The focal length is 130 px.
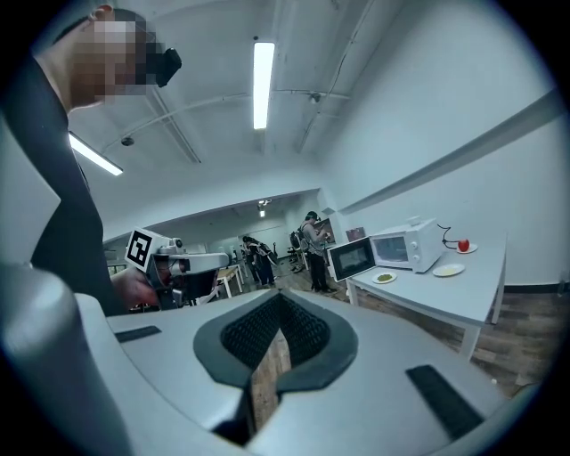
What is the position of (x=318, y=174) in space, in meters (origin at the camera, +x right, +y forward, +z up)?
(0.868, 3.238, 1.269)

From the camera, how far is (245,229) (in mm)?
5001

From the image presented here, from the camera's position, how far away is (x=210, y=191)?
2.72 metres

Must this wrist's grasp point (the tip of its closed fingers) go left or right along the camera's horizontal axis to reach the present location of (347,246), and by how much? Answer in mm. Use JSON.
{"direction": "right", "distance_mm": 482}

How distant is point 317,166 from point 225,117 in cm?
236.6

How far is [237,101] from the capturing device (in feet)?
5.52

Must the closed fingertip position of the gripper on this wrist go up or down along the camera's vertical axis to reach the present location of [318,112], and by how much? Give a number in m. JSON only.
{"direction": "up", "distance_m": 1.977}

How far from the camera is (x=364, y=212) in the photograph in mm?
2367

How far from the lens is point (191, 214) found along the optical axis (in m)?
2.59

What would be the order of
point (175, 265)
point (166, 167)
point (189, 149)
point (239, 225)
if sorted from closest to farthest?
1. point (175, 265)
2. point (189, 149)
3. point (166, 167)
4. point (239, 225)

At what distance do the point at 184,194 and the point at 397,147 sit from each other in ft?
12.85

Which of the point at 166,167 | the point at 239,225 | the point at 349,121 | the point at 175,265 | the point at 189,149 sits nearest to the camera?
the point at 175,265

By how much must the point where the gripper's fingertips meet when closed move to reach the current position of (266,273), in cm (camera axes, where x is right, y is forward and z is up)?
(-50.1, 368.7, -140.6)

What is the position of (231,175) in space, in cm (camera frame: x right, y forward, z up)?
(-120.7, 285.7, 112.3)

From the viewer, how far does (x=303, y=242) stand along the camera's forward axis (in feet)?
8.01

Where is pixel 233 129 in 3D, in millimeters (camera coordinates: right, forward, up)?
(-997, 2260, 1879)

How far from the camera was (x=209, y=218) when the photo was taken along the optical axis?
15.822ft

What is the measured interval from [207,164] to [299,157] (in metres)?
2.26

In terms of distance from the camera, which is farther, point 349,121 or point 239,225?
point 239,225

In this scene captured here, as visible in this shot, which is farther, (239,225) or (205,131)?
(239,225)

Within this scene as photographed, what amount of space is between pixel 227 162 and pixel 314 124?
209.8cm

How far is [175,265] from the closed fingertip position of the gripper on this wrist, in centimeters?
18.2

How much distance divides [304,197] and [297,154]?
1.74 m

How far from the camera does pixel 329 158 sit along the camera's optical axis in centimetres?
278.1

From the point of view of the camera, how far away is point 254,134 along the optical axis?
8.315 feet

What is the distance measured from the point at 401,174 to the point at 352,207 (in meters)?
1.34
